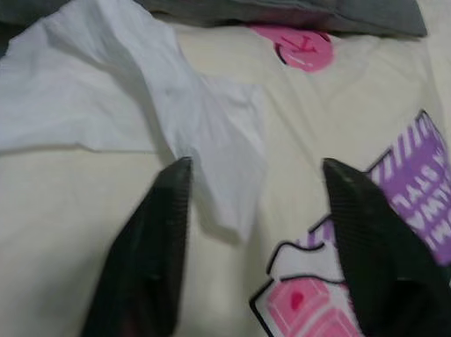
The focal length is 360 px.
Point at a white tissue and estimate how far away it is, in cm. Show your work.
Position in the image: (98, 77)
Endpoints: (3, 59), (263, 141)
Apparent size = sqrt((263 - 3)^2 + (141 - 59)^2) = 273 px
True size ≈ 14.9 cm
Depth = focal length * true size / apparent size = 360 * 14.9 / 273 = 19.6 cm
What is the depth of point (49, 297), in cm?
15.2
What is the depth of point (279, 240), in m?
0.188
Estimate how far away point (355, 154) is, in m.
0.223
